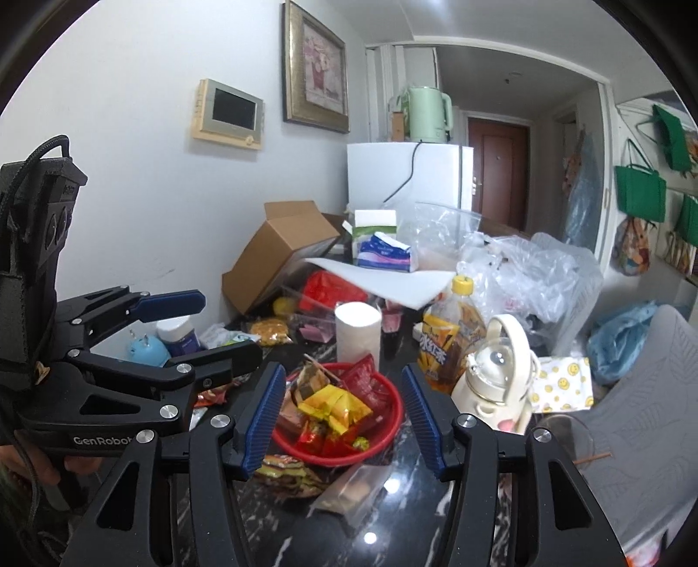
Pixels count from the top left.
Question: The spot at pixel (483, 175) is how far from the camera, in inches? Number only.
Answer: 122.5

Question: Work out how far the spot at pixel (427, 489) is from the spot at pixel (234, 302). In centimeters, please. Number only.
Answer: 56.5

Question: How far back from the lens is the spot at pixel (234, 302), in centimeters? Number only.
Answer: 62.0

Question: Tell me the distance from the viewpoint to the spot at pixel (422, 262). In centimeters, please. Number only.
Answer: 67.9

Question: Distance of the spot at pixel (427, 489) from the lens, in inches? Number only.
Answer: 10.3

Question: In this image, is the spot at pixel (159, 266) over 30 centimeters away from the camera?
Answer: Yes

